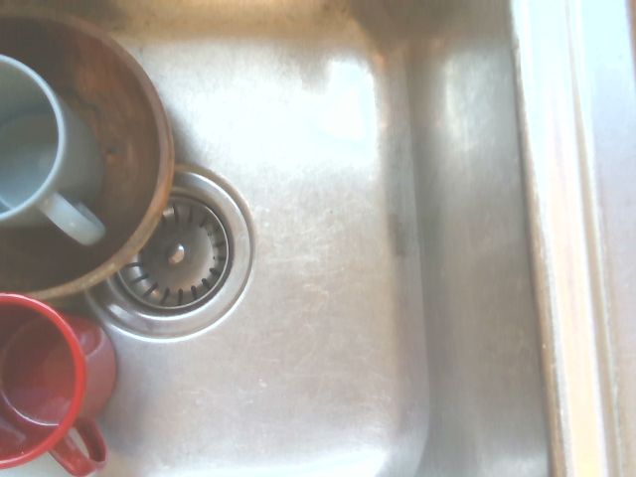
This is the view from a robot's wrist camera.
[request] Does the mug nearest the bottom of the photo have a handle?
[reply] Yes, that mug has a handle.
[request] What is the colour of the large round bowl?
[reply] Brown
[request] From the spot at pixel (406, 251), how far is the round drain at (179, 253)?
[reply] 15.2 cm
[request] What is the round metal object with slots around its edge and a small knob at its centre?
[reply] It is a sink drain strainer.
[request] is the spot at pixel (236, 135) closer than 99 cm to the camera
[reply] Yes
[request] How far away does the round drain at (179, 253) sit from the point where this was shot?
[reply] 40.5 cm
